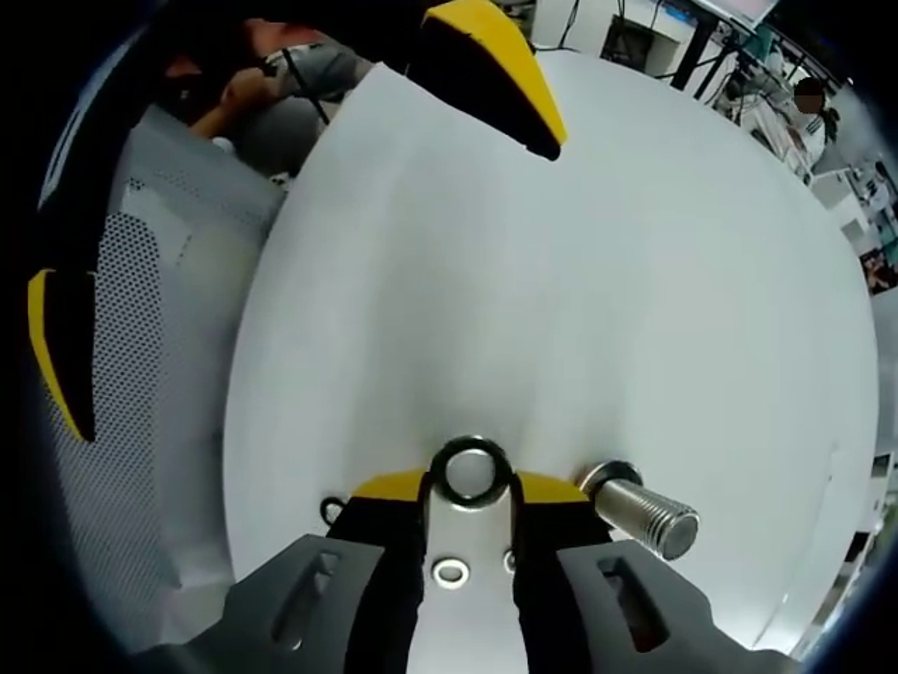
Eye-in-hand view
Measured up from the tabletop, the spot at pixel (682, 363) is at 0 millimetres.
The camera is 136 millimetres above the tabletop.
